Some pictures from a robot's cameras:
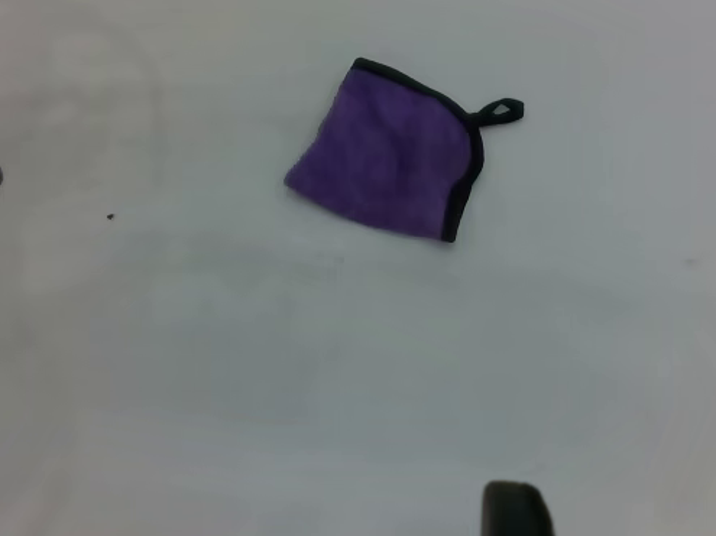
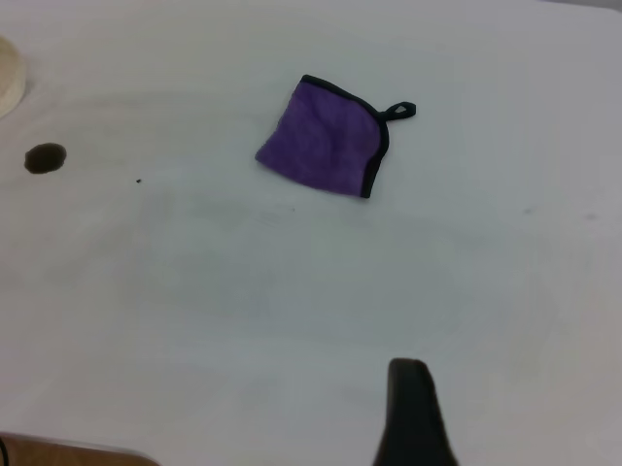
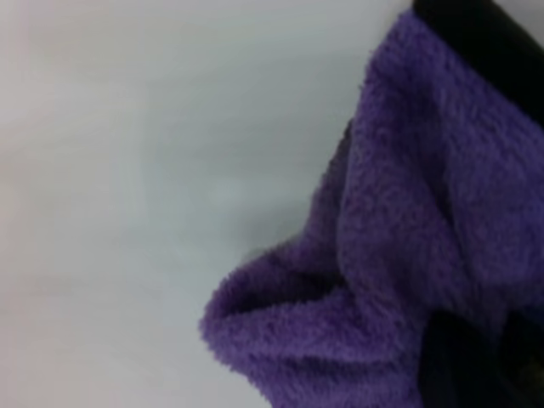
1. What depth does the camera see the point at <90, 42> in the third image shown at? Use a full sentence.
The point at <90, 42> in the third image shown lies at roughly 142mm from the camera.
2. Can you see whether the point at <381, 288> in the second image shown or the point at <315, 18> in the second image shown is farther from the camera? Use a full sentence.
Given the point at <381, 288> in the second image shown and the point at <315, 18> in the second image shown, the farther one from the lens is the point at <315, 18> in the second image shown.
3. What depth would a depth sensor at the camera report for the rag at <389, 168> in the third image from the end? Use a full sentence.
The rag at <389, 168> in the third image from the end is at a depth of 592mm.
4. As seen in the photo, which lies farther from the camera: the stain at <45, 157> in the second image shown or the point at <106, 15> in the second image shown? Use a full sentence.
Given the stain at <45, 157> in the second image shown and the point at <106, 15> in the second image shown, the farther one from the lens is the point at <106, 15> in the second image shown.
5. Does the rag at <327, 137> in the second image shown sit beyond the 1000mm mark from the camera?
No
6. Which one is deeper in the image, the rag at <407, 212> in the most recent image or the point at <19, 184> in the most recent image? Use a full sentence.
Of the pair the point at <19, 184> in the most recent image and the rag at <407, 212> in the most recent image, the one farther out is the point at <19, 184> in the most recent image.
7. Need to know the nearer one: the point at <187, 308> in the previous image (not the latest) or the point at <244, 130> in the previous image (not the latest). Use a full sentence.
Looking at the point at <187, 308> in the previous image (not the latest) and the point at <244, 130> in the previous image (not the latest), the camera sits closer to the point at <187, 308> in the previous image (not the latest).
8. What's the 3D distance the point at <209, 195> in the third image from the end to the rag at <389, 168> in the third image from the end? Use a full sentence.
A straight line from the point at <209, 195> in the third image from the end to the rag at <389, 168> in the third image from the end would be 122mm long.
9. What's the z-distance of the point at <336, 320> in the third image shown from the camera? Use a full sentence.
The range from the camera to the point at <336, 320> in the third image shown is 124mm.
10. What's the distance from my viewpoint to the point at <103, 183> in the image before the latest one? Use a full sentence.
From where the picture was taken, the point at <103, 183> in the image before the latest one is about 577mm away.
